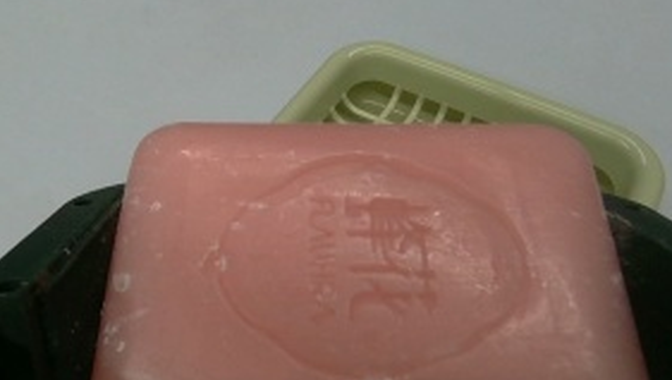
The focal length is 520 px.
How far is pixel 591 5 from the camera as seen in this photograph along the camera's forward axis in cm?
26.8

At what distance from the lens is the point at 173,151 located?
8.1 cm

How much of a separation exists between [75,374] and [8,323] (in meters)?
0.014

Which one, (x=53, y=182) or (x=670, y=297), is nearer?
(x=670, y=297)

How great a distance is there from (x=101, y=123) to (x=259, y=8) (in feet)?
0.338

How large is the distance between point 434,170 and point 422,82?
0.127m

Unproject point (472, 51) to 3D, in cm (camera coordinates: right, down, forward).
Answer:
(6.4, -6.6, 25.1)

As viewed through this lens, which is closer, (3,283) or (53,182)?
(3,283)

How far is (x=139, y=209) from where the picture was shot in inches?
3.03

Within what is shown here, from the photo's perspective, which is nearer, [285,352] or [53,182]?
[285,352]

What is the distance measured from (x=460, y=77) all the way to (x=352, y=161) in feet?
0.417

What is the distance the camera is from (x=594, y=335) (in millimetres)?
71

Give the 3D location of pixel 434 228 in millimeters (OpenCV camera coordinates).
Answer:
(14, 6, 76)

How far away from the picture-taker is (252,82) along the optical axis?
0.796 feet

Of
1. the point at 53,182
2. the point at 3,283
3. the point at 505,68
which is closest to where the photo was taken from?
the point at 3,283

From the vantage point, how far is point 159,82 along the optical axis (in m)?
0.244

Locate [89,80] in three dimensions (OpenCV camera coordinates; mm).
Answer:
(-120, -54, 246)

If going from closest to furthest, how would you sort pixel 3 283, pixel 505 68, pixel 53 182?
pixel 3 283 < pixel 53 182 < pixel 505 68

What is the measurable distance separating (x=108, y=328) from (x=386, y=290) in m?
0.038

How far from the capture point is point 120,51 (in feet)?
0.844

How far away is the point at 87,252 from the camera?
0.241ft

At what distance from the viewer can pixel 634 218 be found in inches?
3.28
